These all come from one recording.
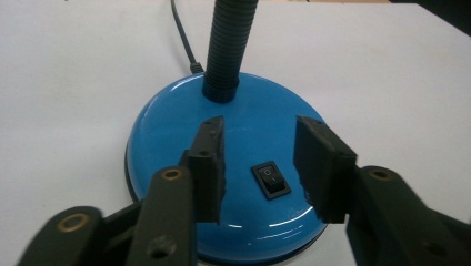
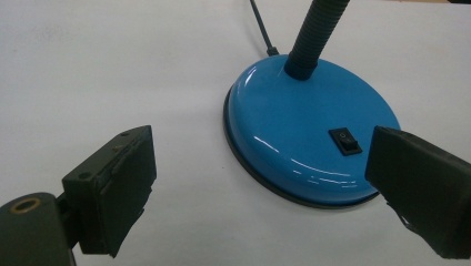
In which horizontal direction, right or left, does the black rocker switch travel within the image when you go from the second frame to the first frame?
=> left
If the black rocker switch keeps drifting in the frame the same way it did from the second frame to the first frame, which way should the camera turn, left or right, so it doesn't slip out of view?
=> left
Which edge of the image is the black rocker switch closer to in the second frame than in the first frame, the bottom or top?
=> top
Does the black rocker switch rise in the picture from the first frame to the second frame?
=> yes
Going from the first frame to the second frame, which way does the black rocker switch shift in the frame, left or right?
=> right
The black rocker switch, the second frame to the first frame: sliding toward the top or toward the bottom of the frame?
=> toward the bottom
